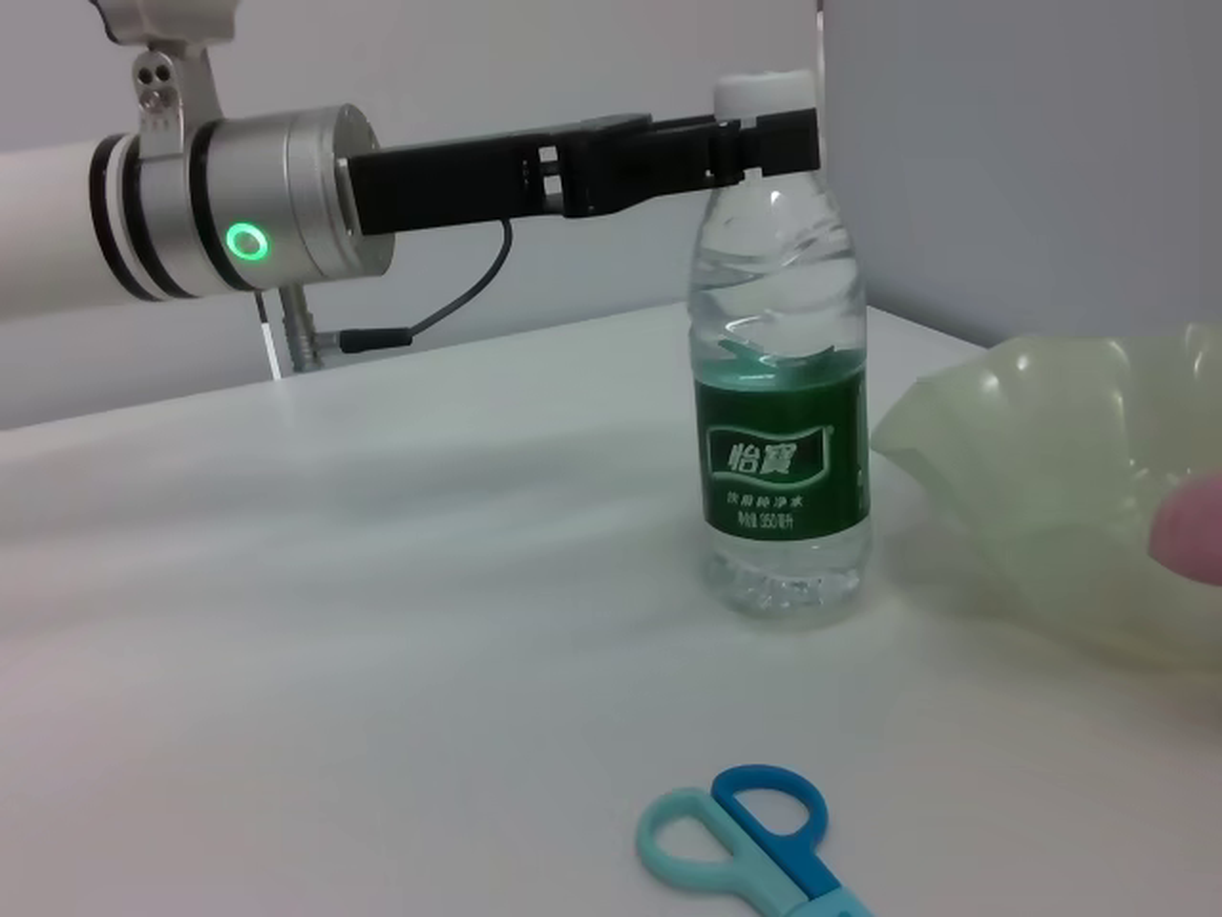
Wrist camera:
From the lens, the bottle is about 37 centimeters away.
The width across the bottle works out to 6 centimeters.
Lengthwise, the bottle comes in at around 15 centimeters.
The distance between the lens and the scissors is 29 centimeters.
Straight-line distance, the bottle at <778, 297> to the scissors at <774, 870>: 18 centimeters.
